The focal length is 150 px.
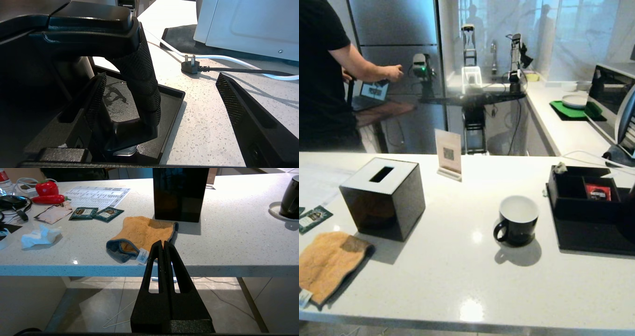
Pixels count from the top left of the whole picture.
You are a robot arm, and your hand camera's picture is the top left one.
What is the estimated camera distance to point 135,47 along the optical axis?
8.2 centimetres

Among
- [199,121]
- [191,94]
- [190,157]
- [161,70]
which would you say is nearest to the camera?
[190,157]

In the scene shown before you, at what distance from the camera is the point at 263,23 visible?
0.30 m

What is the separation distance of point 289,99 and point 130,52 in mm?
343

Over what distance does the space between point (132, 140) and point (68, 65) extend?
9.3 cm

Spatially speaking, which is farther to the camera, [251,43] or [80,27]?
[251,43]

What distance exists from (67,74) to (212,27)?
336mm

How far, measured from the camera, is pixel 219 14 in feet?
1.03

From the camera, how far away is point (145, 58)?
3.71 inches

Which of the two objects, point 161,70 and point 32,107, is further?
point 161,70

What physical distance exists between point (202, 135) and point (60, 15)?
0.766 ft

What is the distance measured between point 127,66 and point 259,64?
1.228 ft

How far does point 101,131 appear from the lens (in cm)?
13.2

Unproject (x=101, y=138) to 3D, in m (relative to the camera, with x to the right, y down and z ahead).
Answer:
(-0.044, 0.047, 0.134)

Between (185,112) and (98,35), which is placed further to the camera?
(185,112)

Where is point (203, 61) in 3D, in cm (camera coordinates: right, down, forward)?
(12.5, -5.7, 35.5)

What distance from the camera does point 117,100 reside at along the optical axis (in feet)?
0.91

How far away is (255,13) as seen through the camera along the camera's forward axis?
0.29m

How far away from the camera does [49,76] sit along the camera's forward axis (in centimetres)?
8.8

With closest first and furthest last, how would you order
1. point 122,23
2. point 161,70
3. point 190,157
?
point 122,23 < point 190,157 < point 161,70

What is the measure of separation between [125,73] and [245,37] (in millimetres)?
339

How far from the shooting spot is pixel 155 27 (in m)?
0.48

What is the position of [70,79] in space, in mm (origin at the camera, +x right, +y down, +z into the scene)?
(-52, -4, 97)
